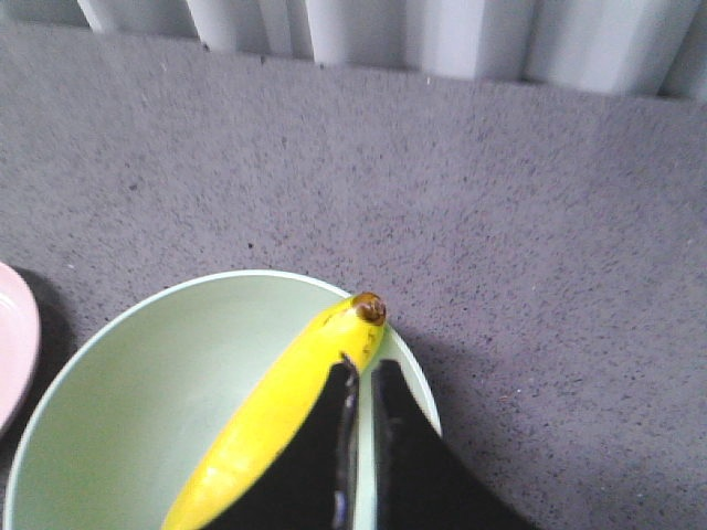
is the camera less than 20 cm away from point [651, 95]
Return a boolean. False
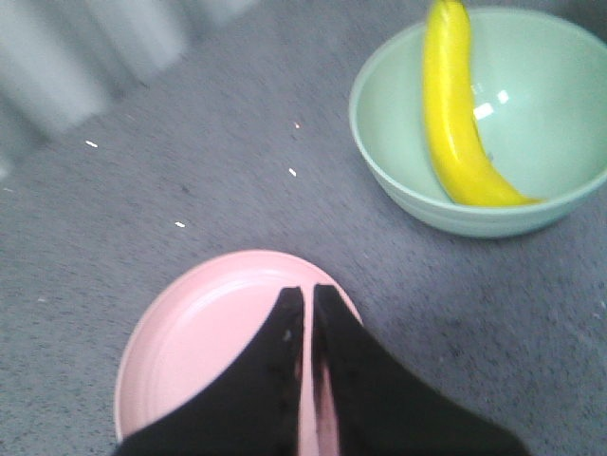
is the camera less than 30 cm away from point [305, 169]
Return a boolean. False
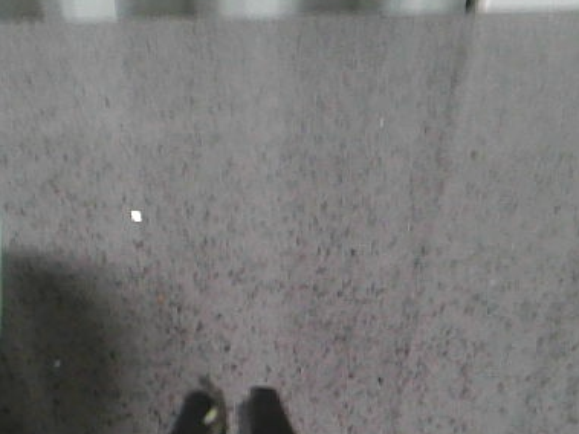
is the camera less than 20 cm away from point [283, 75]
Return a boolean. False
